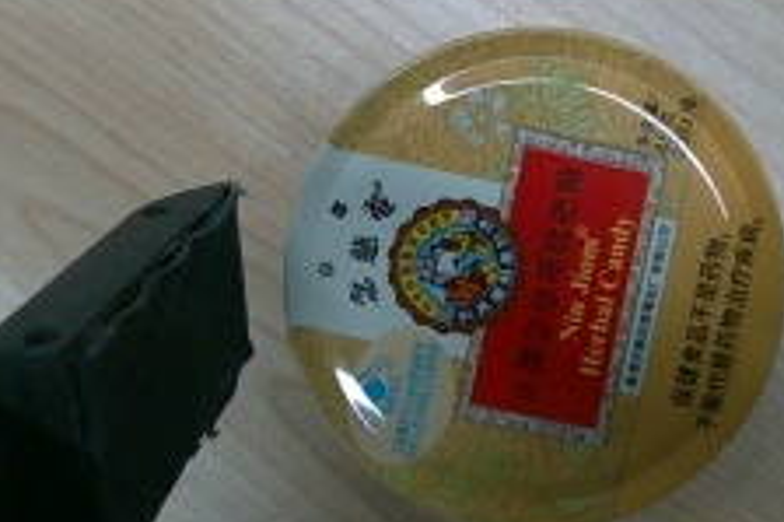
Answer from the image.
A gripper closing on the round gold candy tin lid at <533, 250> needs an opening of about 7 centimeters.
